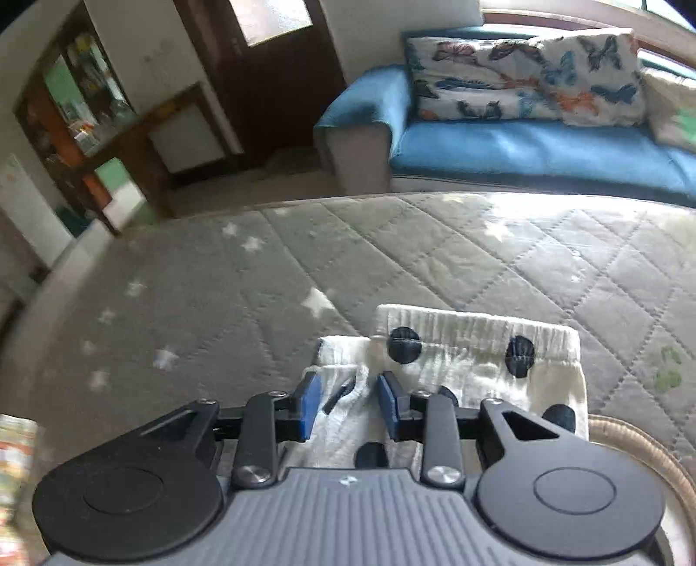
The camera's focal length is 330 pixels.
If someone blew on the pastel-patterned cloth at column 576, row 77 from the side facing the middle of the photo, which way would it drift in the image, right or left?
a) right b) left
a) right
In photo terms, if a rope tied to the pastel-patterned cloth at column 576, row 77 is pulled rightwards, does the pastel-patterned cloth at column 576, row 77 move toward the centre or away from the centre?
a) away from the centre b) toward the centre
a) away from the centre
